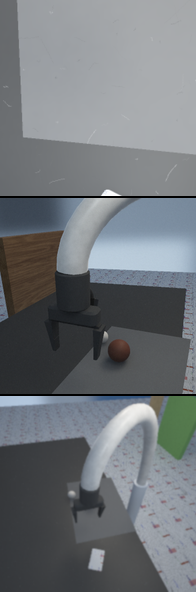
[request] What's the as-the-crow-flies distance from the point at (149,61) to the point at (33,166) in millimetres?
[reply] The distance from the point at (149,61) to the point at (33,166) is 121 mm.
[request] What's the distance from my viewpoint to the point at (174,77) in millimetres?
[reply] The point at (174,77) appears at a camera distance of 204 mm.
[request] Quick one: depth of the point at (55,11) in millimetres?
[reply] The estimated depth of the point at (55,11) from the camera is 200 mm.
